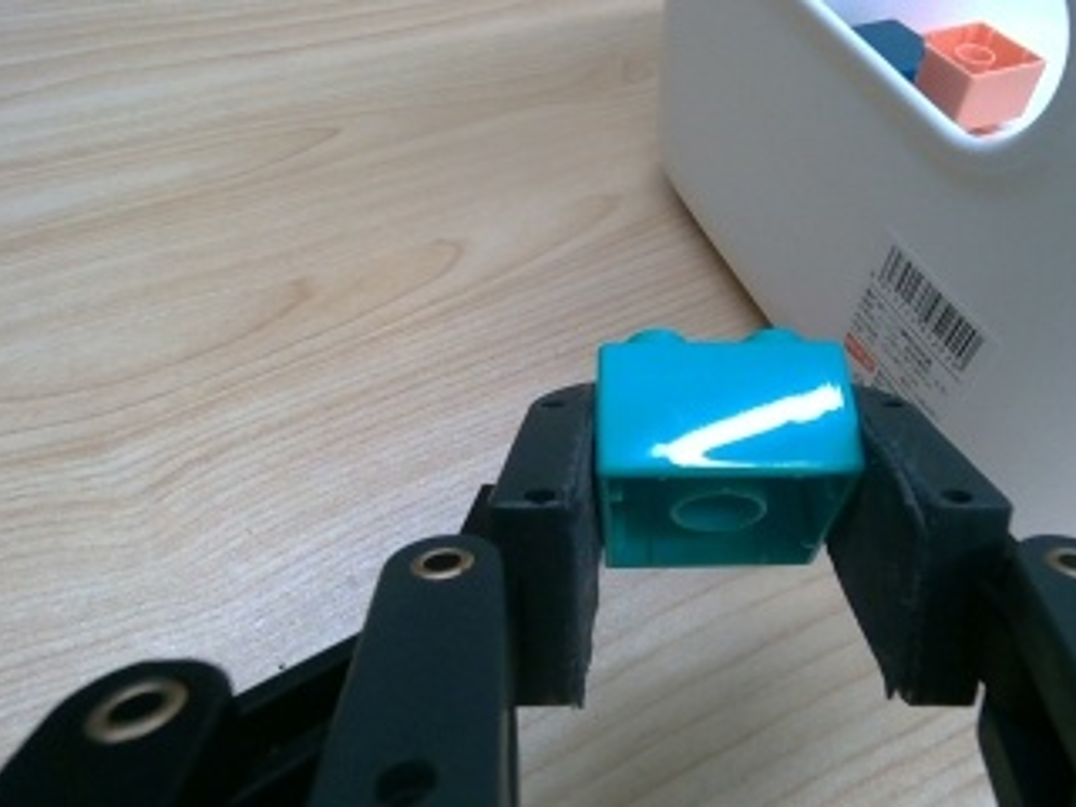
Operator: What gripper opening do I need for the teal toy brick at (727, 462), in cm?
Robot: 3.2 cm
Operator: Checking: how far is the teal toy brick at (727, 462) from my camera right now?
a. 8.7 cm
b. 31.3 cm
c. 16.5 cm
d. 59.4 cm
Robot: a
